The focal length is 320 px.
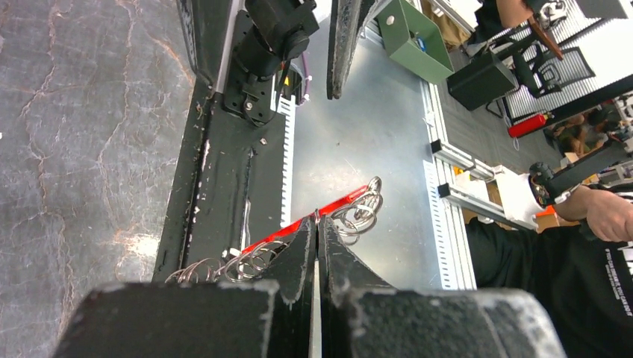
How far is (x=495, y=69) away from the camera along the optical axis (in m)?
2.776

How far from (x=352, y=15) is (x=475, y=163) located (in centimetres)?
80.5

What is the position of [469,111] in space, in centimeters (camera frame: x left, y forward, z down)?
(-147.3, 319.0, -67.9)

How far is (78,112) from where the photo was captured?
329mm

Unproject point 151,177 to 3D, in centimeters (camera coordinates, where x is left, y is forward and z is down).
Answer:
(18.6, 35.3, -0.3)

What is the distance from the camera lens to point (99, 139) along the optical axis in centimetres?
33.3

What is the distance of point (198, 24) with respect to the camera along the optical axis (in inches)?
4.17

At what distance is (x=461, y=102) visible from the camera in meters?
3.114

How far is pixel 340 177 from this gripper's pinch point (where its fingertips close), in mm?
387

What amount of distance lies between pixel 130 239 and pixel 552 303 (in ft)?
2.945

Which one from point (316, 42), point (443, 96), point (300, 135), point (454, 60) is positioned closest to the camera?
point (300, 135)

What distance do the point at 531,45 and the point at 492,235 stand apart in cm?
318.3

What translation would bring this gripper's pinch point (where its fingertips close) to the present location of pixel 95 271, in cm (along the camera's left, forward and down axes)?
(20.6, 14.4, 6.6)

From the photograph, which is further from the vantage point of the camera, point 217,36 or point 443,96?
point 443,96

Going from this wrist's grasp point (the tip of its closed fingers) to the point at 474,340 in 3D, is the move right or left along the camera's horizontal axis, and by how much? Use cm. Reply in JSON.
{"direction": "right", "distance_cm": 1.6}

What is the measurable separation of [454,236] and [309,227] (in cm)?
64.6

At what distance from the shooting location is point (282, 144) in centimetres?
47.9

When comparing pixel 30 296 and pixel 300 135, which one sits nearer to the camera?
pixel 30 296

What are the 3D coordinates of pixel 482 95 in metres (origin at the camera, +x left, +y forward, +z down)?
(-1.518, 3.023, -0.792)

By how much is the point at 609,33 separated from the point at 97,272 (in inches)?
173.81

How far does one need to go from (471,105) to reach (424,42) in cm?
251.8

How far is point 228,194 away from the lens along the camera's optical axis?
40.0 centimetres

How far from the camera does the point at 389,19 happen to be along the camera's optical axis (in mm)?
777

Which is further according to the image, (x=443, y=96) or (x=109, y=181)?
(x=443, y=96)

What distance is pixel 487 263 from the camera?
829 millimetres

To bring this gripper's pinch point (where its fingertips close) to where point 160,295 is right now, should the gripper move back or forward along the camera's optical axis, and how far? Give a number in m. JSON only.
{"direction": "back", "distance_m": 0.116}

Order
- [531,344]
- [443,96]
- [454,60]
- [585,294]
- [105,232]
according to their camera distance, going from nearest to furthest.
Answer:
[531,344] → [105,232] → [585,294] → [443,96] → [454,60]
